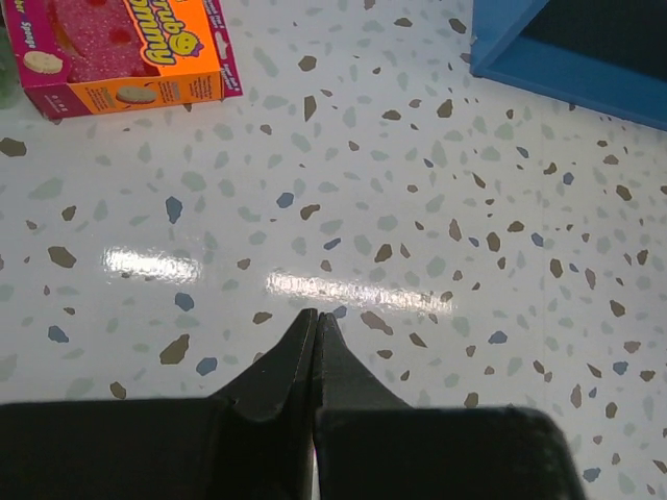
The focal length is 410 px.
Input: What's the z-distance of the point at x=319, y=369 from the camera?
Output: 9.1 centimetres.
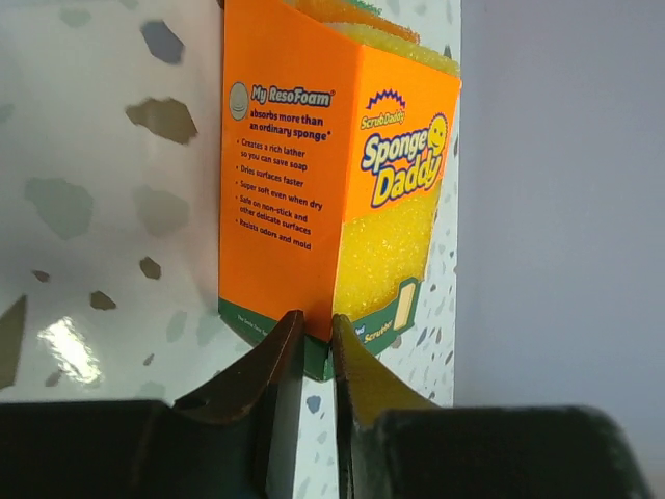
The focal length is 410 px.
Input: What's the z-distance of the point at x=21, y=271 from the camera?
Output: 12.2 centimetres.
